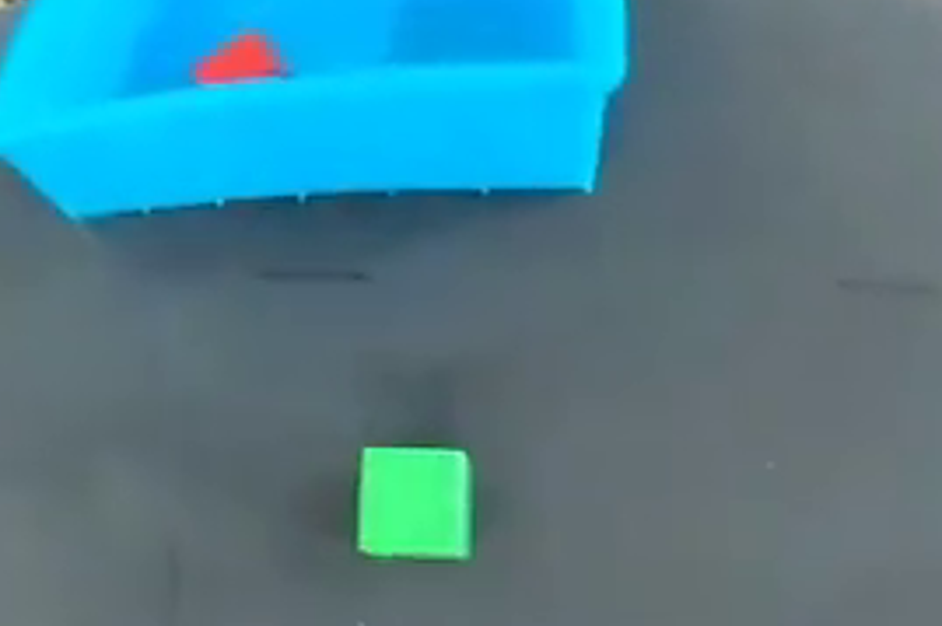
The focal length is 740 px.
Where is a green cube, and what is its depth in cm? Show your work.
Position in the image: (411, 484)
Edges: (358, 503), (471, 503)
Apparent size = 471 - 358 = 113 px
Physical size ≈ 3.2 cm
Distance from the camera = focal length * physical size / apparent size = 740 * 3.2 / 113 = 21.0 cm
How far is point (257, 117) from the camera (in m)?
0.198
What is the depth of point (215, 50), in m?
0.267
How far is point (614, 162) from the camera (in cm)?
26.0
